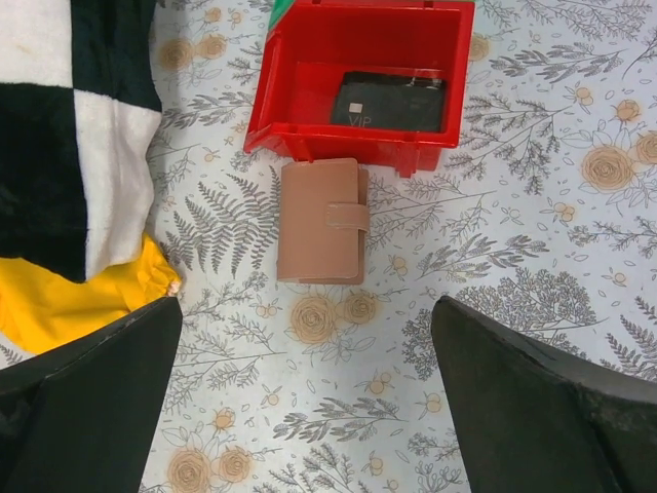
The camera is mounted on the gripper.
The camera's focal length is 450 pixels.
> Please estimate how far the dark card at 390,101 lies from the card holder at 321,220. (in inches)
4.8 inches.
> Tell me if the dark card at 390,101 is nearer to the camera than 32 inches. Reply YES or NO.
YES.
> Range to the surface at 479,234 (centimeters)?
38.6 centimeters.
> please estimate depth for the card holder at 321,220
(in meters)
0.377 meters.
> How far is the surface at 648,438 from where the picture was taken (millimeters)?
57 millimeters.
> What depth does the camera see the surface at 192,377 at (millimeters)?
391 millimeters.
